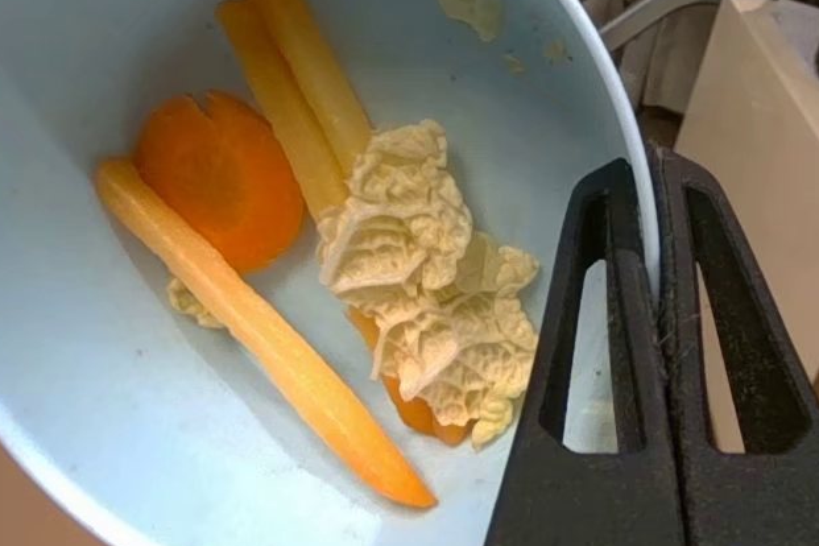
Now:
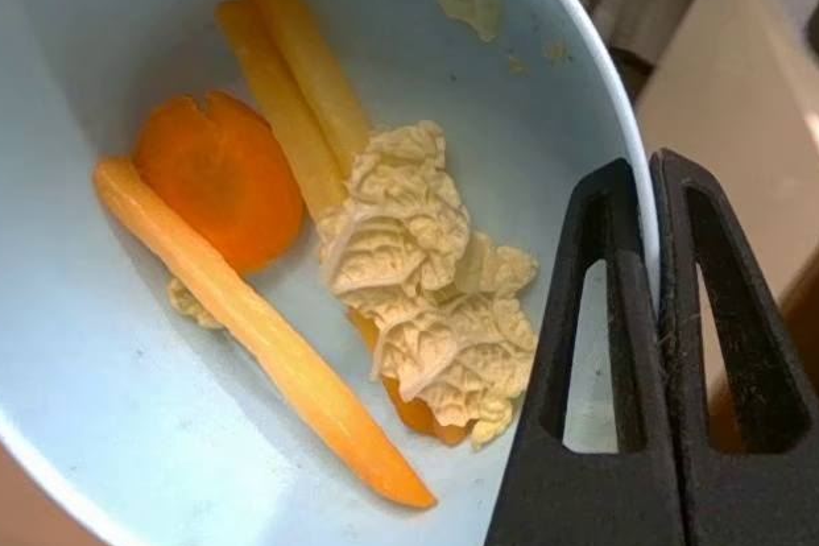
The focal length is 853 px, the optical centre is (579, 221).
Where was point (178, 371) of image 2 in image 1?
moved
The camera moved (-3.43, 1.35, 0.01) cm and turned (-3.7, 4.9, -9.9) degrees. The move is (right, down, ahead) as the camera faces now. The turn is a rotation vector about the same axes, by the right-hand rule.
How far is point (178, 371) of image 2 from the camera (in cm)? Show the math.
Match in image 1: it moved, so can't triangulate
Depth by eye ≈ 17.0 cm
